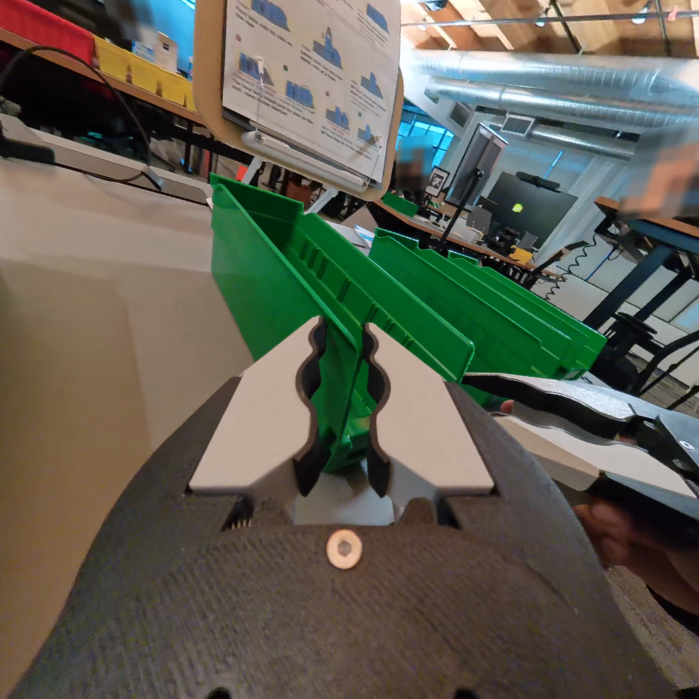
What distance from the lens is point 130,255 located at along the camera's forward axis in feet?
1.008

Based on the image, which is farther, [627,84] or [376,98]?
[627,84]

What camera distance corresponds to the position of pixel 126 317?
0.234 meters

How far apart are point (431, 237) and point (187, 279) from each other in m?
2.899

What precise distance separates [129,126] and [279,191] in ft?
10.455

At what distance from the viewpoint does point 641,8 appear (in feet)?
11.060

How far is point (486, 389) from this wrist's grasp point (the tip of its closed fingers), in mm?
118

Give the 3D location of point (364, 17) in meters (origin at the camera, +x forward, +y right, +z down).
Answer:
(0.463, 0.024, -0.524)

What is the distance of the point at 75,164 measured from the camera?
0.440m

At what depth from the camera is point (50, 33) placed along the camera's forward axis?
3.531 ft

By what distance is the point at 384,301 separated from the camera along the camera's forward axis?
26.2cm

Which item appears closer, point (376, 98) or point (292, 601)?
point (292, 601)

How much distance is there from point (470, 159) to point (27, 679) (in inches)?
66.63

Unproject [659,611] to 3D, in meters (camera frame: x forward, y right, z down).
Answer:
(1.136, 1.202, 1.013)

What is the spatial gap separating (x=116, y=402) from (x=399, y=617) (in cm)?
19.9

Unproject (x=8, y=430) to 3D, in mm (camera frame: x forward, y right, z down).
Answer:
(143, -167, 40)

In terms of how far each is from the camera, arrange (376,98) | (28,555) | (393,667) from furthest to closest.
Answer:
(376,98), (28,555), (393,667)

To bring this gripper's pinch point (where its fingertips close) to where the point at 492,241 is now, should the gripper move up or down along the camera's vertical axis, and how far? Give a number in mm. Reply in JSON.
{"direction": "up", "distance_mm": 1326}

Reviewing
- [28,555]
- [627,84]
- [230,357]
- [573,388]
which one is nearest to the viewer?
[28,555]

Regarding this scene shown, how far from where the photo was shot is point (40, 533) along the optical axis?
0.393ft

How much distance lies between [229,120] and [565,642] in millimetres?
514

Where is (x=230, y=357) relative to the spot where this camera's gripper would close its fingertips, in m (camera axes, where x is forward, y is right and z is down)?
(0.093, -0.100, 0.021)

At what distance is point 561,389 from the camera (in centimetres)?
19.1

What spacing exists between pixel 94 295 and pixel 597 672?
0.326 meters

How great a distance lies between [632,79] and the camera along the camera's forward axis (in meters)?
3.548

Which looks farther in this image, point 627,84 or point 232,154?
point 627,84

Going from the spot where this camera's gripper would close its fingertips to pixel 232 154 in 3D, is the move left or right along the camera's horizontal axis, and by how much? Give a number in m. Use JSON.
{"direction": "left", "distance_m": 0.644}
